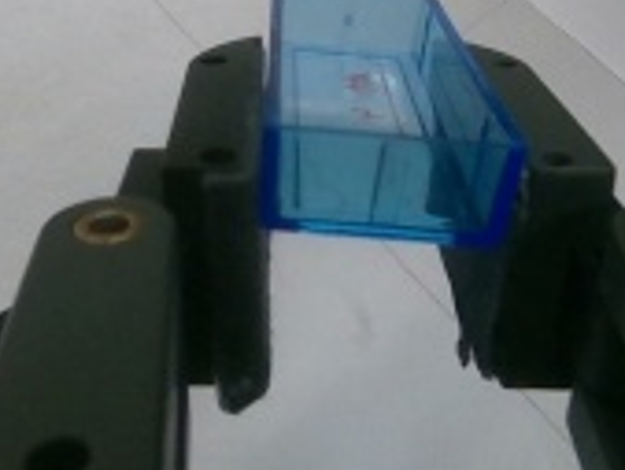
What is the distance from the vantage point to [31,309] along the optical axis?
6.6 centimetres

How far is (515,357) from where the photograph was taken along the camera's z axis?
95mm

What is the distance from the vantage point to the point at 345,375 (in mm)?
189

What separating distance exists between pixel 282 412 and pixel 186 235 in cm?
10.4

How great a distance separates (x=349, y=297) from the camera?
0.198 m

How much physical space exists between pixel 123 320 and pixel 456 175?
0.133 ft

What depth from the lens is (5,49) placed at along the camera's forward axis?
0.211 metres

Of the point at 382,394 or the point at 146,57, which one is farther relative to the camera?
the point at 146,57

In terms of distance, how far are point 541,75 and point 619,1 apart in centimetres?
4.7

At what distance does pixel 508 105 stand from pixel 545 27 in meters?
0.165

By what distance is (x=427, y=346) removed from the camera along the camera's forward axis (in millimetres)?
197

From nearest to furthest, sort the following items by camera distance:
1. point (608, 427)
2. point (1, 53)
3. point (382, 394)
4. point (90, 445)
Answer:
point (90, 445)
point (608, 427)
point (382, 394)
point (1, 53)

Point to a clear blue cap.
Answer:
(382, 112)

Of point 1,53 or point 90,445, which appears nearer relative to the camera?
point 90,445

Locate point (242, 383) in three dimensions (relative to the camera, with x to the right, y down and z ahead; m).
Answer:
(-0.008, 0.017, 0.093)

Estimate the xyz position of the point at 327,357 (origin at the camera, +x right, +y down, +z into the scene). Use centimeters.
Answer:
(0.3, 2.8, 19.0)

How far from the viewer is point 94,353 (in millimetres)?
62

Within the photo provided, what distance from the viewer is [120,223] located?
0.263ft
